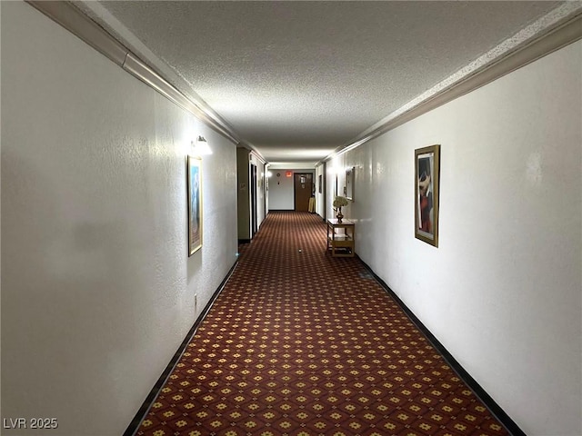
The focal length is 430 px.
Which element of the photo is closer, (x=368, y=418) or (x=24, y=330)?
(x=24, y=330)

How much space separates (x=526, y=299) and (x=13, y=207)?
2.66m

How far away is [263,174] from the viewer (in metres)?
16.9

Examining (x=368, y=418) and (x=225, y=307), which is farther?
(x=225, y=307)

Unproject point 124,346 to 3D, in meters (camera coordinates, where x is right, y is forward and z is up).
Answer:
(-1.02, 2.63, -0.78)

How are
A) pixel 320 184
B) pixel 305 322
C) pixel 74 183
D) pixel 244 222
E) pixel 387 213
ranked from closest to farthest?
pixel 74 183, pixel 305 322, pixel 387 213, pixel 244 222, pixel 320 184

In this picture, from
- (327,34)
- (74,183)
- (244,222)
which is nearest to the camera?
(74,183)

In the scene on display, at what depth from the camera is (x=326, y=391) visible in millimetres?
3303

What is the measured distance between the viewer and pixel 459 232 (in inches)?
143

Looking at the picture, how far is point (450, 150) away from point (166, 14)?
2.64 metres

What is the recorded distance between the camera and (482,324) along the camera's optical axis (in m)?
3.19

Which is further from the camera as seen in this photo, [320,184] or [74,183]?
[320,184]

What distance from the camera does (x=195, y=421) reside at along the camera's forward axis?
289cm

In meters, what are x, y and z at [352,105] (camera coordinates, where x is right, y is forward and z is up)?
(0.70, 4.94, 1.29)

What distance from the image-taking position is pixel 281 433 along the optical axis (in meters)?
2.76

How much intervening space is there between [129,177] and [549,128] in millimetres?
2431

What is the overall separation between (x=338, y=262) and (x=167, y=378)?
5.41m

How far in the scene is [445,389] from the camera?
3.33m

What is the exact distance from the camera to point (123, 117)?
2.58 metres

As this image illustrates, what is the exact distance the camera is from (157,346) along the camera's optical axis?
11.0ft

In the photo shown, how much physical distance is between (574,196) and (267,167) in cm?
1936

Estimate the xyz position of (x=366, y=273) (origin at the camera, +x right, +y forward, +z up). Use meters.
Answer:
(1.32, 7.53, -0.98)

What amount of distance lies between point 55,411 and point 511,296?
2.59m
